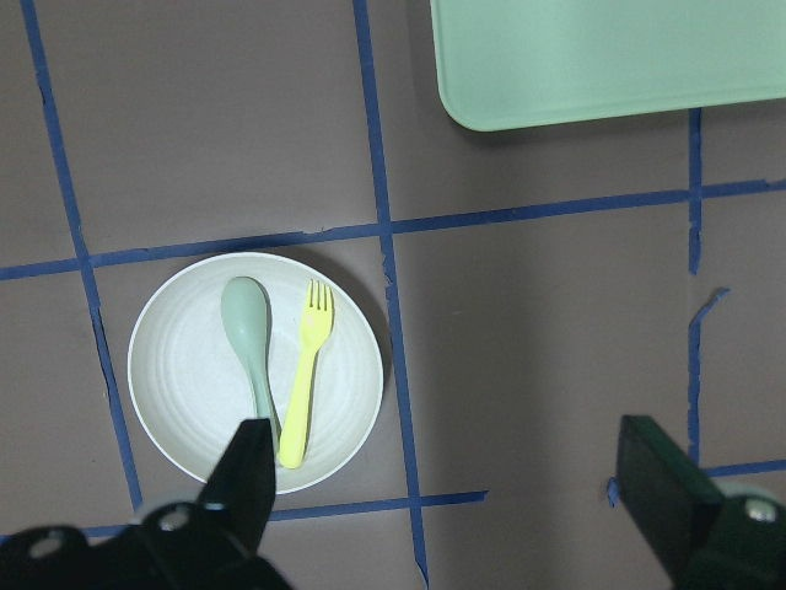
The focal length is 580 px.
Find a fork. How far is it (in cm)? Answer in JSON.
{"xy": [317, 312], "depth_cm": 44.6}
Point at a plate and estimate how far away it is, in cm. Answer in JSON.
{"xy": [189, 386], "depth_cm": 46.8}
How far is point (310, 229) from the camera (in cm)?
44.3
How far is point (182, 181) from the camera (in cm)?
43.5
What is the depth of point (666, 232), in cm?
44.2
